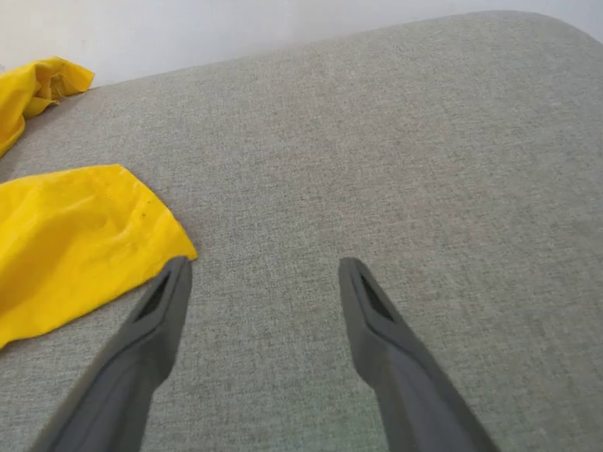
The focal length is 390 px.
distance from camera to the point at x=392, y=402 (mm) = 75
3D distance between the point at x=511, y=355 and the point at x=226, y=77 (mm) = 265
farther from camera (the point at x=415, y=264 vs the point at x=57, y=77) = point at x=57, y=77
nearer the camera, the point at x=226, y=77 or the point at x=511, y=355 = point at x=511, y=355
farther item, the point at x=137, y=427 vs the point at x=490, y=273 = point at x=490, y=273
